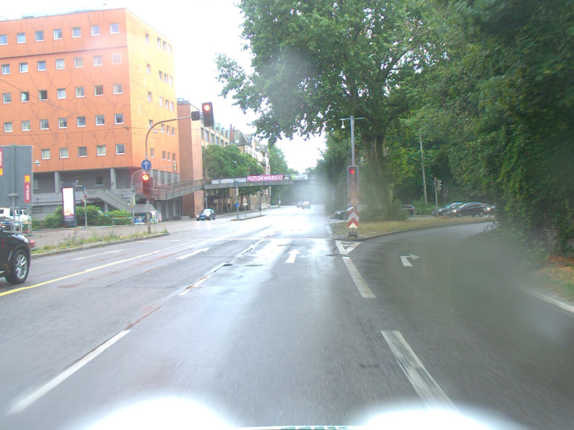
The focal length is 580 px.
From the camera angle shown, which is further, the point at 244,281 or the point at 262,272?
the point at 262,272

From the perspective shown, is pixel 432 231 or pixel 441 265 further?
pixel 432 231

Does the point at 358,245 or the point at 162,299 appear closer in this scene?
the point at 162,299

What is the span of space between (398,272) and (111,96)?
73.0 meters

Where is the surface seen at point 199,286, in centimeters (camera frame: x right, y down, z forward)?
(-168, 131, 1116)

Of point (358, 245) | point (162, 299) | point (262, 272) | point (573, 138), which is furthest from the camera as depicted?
point (358, 245)

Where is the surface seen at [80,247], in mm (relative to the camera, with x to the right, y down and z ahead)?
(-7947, 1209, 22464)

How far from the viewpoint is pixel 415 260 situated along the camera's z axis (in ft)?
57.3

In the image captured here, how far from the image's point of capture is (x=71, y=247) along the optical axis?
72.1 feet

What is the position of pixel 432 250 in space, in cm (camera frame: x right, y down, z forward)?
(554, 129, 2195)

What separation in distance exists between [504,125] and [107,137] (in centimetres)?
7090

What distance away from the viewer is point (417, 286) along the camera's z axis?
37.7 ft

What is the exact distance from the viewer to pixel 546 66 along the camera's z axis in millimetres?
10359

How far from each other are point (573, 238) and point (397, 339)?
11.3 m

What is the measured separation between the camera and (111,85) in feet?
262

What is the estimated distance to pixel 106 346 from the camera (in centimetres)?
638

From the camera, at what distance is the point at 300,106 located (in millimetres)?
37286

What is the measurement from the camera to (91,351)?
20.5 feet

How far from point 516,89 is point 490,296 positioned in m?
4.56

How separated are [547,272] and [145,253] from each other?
13309 millimetres

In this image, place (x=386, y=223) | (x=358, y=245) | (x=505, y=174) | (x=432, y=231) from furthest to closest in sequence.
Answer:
(x=386, y=223), (x=432, y=231), (x=358, y=245), (x=505, y=174)

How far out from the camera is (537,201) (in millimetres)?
16021

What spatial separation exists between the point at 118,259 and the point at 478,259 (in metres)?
10.8
